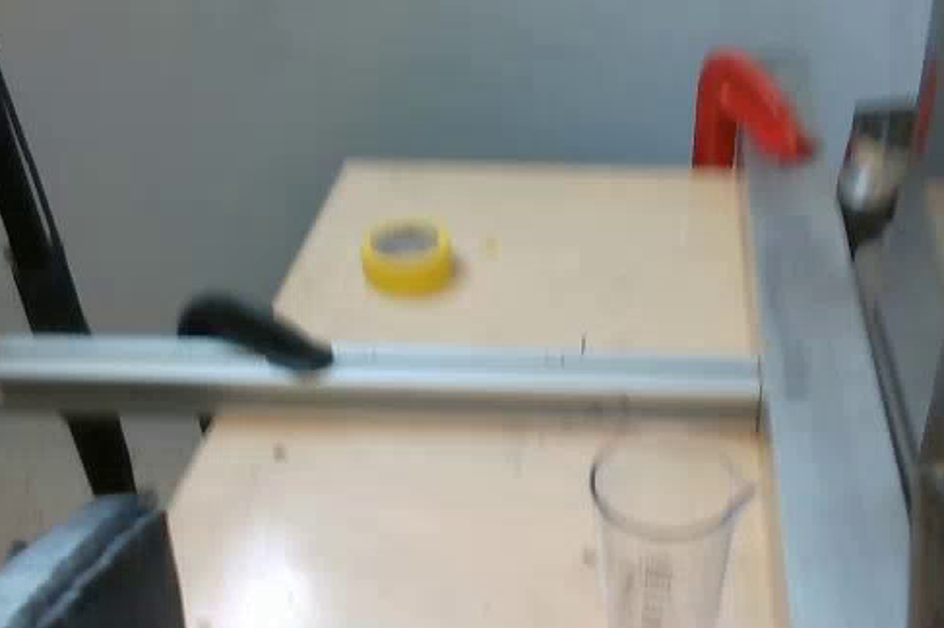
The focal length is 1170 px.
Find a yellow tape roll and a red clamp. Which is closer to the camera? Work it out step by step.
Yellow tape roll: at (409, 262), depth ≈ 69.3 cm
Red clamp: at (737, 97), depth ≈ 76.8 cm
Comparison: 69.3 < 76.8
Closer: yellow tape roll
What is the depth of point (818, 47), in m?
1.053
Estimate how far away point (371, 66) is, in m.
1.143
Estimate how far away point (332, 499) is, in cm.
56.6
